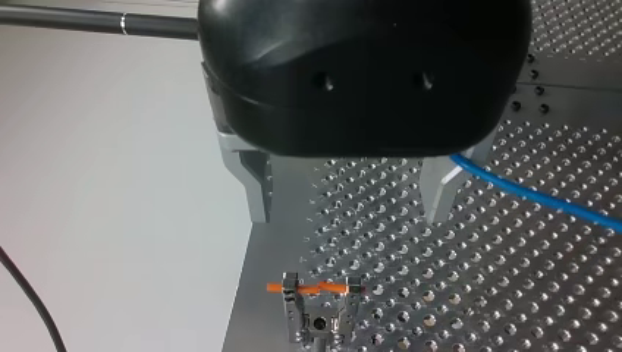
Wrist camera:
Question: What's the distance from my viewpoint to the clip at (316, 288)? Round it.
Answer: 7 inches

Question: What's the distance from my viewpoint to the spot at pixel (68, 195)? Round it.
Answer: 17 inches

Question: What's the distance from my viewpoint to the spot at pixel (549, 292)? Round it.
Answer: 14 inches

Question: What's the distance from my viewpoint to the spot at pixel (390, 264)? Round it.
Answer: 15 inches

